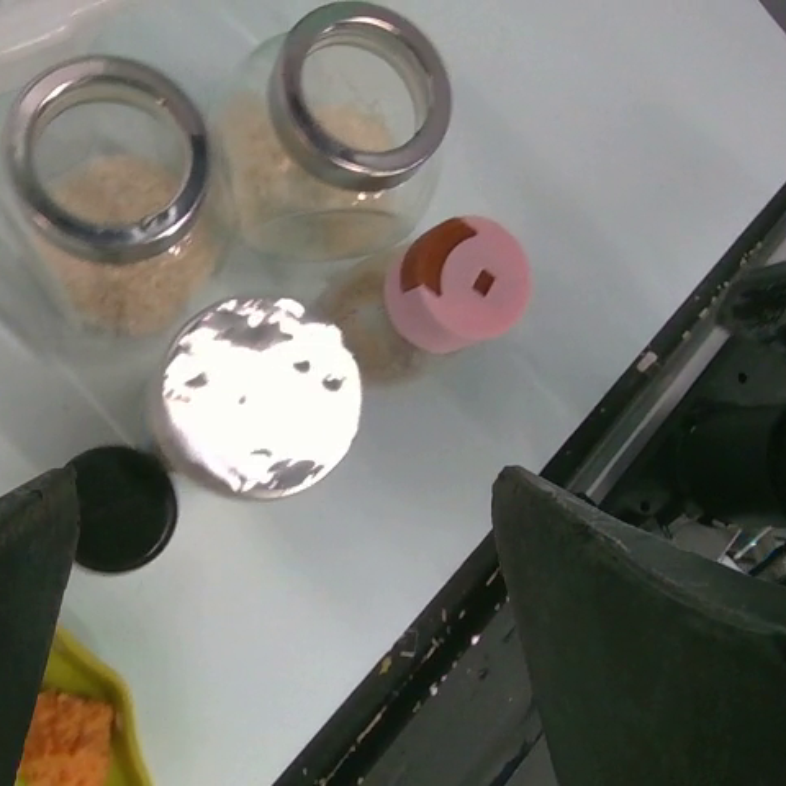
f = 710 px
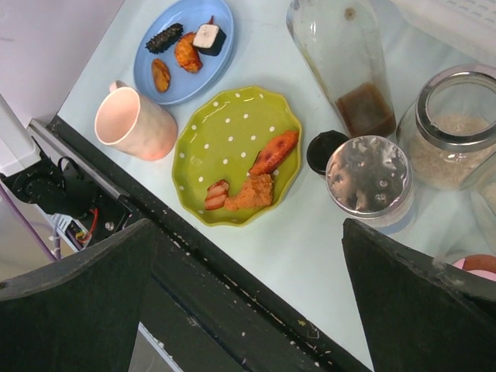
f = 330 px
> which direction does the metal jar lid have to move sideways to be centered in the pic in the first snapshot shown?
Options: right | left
right
